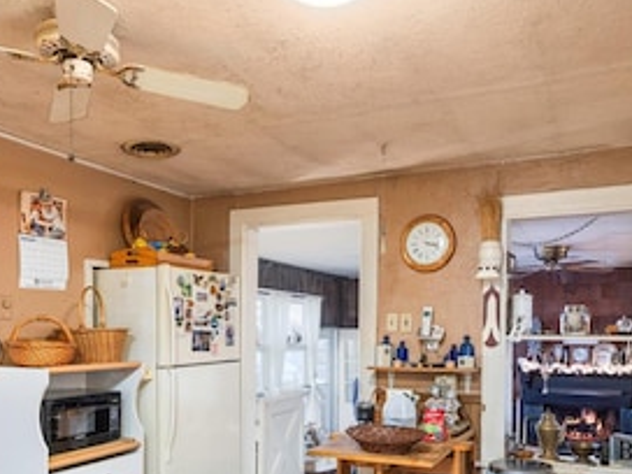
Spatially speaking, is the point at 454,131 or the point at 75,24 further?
the point at 454,131

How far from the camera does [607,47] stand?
2.18 metres

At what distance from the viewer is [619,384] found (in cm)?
448

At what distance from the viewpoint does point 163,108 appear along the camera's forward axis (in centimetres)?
285

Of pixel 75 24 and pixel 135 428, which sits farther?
pixel 135 428

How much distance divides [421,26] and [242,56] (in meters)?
0.66

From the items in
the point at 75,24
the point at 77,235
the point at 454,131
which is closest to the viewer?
the point at 75,24

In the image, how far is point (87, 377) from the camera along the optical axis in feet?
11.4

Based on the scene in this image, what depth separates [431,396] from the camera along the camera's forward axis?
345 centimetres

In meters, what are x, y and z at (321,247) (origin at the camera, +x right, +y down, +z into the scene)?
(0.06, 0.14, 5.53)

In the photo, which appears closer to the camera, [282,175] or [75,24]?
[75,24]

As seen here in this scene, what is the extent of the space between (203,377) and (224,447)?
550 mm

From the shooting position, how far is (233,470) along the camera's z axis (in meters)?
3.94

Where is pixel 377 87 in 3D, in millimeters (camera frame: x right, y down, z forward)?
(256, -583, 2545)

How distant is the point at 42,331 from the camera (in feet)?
10.8

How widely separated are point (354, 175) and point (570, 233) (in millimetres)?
1809

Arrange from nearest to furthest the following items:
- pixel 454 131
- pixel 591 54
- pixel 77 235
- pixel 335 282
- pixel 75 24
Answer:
pixel 75 24 → pixel 591 54 → pixel 454 131 → pixel 77 235 → pixel 335 282

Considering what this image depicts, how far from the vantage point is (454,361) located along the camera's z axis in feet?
11.4

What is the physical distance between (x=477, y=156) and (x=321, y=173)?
97cm

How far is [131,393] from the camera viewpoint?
3.33 m

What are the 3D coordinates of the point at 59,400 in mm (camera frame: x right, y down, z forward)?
(-1274, 830, 2884)

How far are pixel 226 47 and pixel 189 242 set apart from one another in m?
2.48

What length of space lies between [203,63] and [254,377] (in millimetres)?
2552
